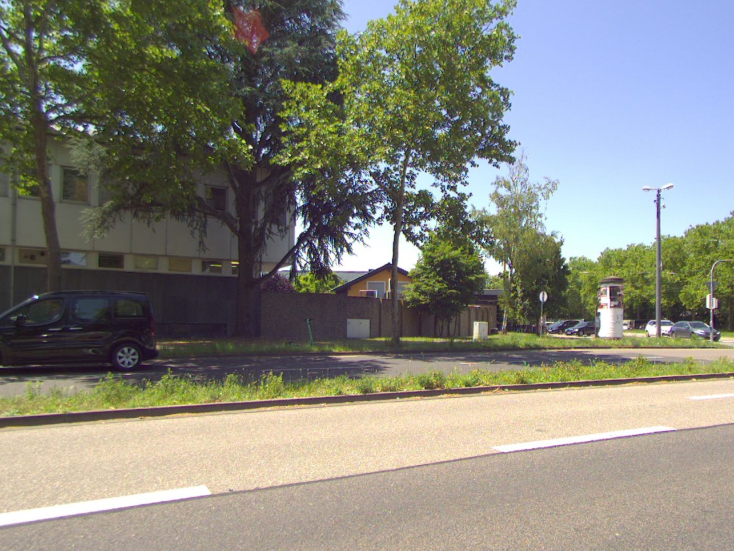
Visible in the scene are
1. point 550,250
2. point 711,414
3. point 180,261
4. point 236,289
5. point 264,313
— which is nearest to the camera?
point 711,414

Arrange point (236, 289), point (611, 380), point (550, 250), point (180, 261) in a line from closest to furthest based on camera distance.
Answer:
point (611, 380) < point (236, 289) < point (180, 261) < point (550, 250)

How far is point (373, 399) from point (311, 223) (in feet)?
56.2

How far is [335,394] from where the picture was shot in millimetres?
8994

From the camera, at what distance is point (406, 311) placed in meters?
36.2

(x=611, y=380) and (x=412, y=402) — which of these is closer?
(x=412, y=402)

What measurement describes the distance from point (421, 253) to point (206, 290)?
14034 millimetres

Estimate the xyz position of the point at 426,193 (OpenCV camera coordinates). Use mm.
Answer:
(2312, -3029, 21883)

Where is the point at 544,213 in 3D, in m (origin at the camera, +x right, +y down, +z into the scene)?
(13.99, -4.67, 44.52)

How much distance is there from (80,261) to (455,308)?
812 inches

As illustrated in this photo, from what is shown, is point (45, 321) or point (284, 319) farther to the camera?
point (284, 319)

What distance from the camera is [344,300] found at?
107 ft

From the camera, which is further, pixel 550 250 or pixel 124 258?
pixel 550 250

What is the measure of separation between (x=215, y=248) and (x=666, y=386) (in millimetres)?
21363

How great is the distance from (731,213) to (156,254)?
70.6 metres

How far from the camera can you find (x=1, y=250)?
2365 centimetres

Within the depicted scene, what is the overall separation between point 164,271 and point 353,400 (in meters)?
20.4

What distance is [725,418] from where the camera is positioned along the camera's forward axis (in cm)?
778

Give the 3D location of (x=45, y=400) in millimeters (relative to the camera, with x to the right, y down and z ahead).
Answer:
(-4258, 1590, 7441)

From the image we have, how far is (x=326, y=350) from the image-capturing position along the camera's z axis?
60.3ft

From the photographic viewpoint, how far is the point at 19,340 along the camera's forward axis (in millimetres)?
11843

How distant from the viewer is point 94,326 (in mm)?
12370

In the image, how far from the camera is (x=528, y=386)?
10786mm
